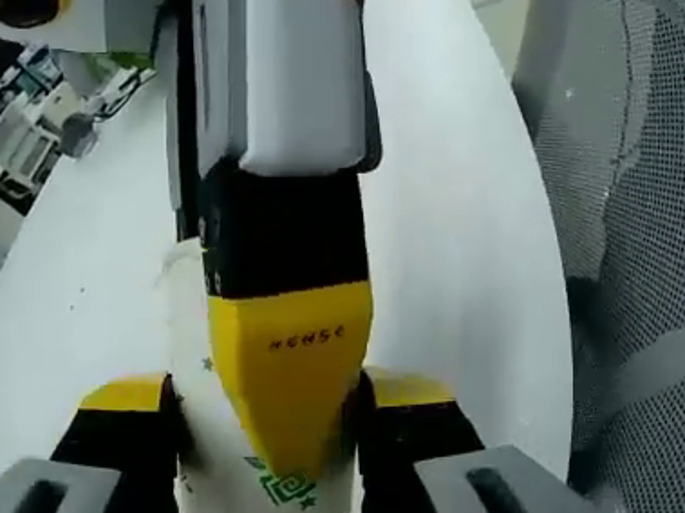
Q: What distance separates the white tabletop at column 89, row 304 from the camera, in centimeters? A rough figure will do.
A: About 47 cm.
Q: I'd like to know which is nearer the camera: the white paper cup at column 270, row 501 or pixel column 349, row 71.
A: Pixel column 349, row 71 is closer to the camera.
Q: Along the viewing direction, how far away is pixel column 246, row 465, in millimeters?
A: I'd estimate 84 mm.
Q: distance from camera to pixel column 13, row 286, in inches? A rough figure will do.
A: The depth is 26 in.
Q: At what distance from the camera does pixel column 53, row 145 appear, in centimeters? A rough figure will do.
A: Close to 221 cm.
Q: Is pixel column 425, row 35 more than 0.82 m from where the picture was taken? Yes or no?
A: No
